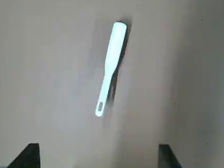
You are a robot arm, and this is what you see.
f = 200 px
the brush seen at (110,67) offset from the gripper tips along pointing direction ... 440 millimeters
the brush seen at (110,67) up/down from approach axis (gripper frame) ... 38 millimeters up
